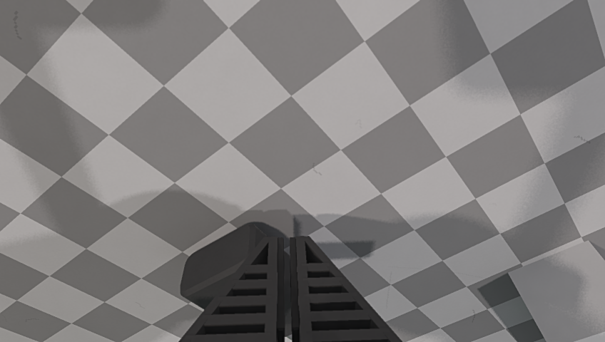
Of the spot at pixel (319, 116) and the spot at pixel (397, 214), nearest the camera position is the spot at pixel (319, 116).
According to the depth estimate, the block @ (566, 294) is fifteen centimetres from the camera.
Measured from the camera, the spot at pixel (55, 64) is ten centimetres away.
